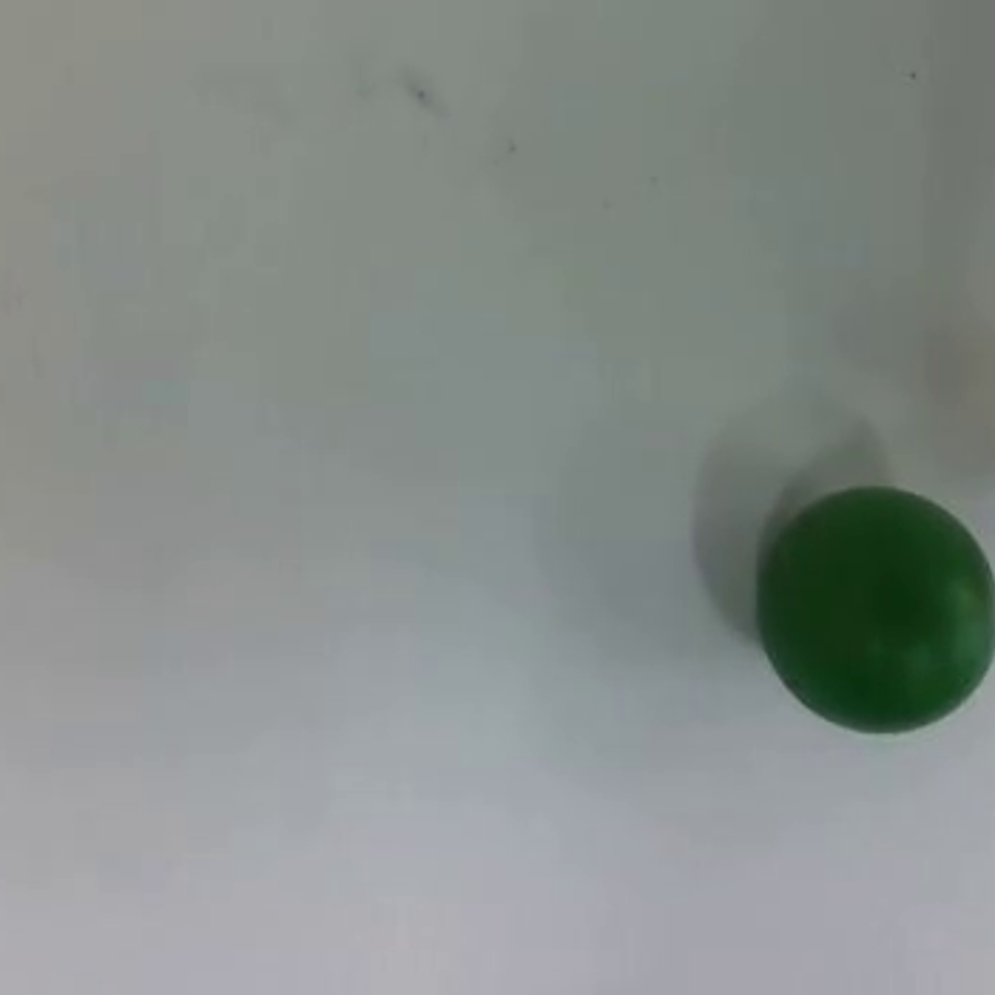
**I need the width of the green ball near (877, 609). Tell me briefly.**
roughly 0.041 m

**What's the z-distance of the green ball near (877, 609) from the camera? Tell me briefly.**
About 0.302 m from the camera.

